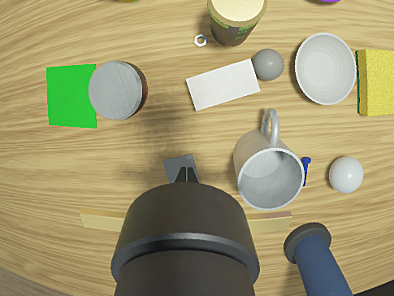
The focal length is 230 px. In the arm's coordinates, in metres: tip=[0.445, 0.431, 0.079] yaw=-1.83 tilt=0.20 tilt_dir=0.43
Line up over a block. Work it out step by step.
Block: at (222, 85)
Going straight down, the gripper lands at: (201, 128)
Gap right in the picture ≈ 0.028 m
Gap up in the picture ≈ 0.064 m
Picture right, in the arm's axes = (cos(yaw), sin(yaw)) = (cos(-1.83), sin(-1.83)) = (-0.256, -0.967)
Picture up, in the arm's axes = (-sin(yaw), cos(yaw)) = (0.967, -0.256)
Move = gap right · picture right + gap up · picture up = 0.028 · (-0.256, -0.967) + 0.064 · (0.967, -0.256) = (0.055, -0.043) m
Target = tip + move = (0.445, 0.431) + (0.055, -0.043) = (0.500, 0.388) m
Distance to move = √(0.055² + (-0.043)²) = 0.070 m
Lined up already (within 0.02 m)? 0.070 ≥ 0.02, so no
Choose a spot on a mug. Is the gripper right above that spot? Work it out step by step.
Mug: at (268, 169)
Going straight down, the gripper lands at: (201, 128)
Gap right in the picture ≈ 0.103 m
Gap up in the picture ≈ -0.057 m
Picture right, in the arm's axes = (cos(yaw), sin(yaw)) = (cos(-1.83), sin(-1.83)) = (-0.256, -0.967)
Picture up, in the arm's axes = (-sin(yaw), cos(yaw)) = (0.967, -0.256)
Move = gap right · picture right + gap up · picture up = 0.103 · (-0.256, -0.967) + (-0.057) · (0.967, -0.256) = (-0.081, -0.085) m
Target = tip + move = (0.445, 0.431) + (-0.081, -0.085) = (0.364, 0.346) m
Distance to move = √((-0.081)² + (-0.085)²) = 0.117 m
Lined up (within 0.02 m)? 0.117 ≥ 0.02, so no
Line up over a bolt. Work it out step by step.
Bolt: at (305, 165)
Going straight down, the gripper lands at: (201, 128)
Gap right in the picture ≈ 0.161 m
Gap up in the picture ≈ -0.047 m
Picture right, in the arm's axes = (cos(yaw), sin(yaw)) = (cos(-1.83), sin(-1.83)) = (-0.256, -0.967)
Picture up, in the arm's axes = (-sin(yaw), cos(yaw)) = (0.967, -0.256)
Move = gap right · picture right + gap up · picture up = 0.161 · (-0.256, -0.967) + (-0.047) · (0.967, -0.256) = (-0.087, -0.144) m
Target = tip + move = (0.445, 0.431) + (-0.087, -0.144) = (0.358, 0.287) m
Distance to move = √((-0.087)² + (-0.144)²) = 0.168 m
Lined up already (within 0.02 m)? 0.168 ≥ 0.02, so no
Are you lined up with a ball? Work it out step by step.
Ball: at (268, 64)
Going straight down, the gripper lands at: (201, 128)
Gap right in the picture ≈ 0.084 m
Gap up in the picture ≈ 0.093 m
Picture right, in the arm's axes = (cos(yaw), sin(yaw)) = (cos(-1.83), sin(-1.83)) = (-0.256, -0.967)
Picture up, in the arm's axes = (-sin(yaw), cos(yaw)) = (0.967, -0.256)
Move = gap right · picture right + gap up · picture up = 0.084 · (-0.256, -0.967) + 0.093 · (0.967, -0.256) = (0.068, -0.105) m
Target = tip + move = (0.445, 0.431) + (0.068, -0.105) = (0.513, 0.326) m
Distance to move = √(0.068² + (-0.105)²) = 0.125 m
Lined up (within 0.02 m)? 0.125 ≥ 0.02, so no
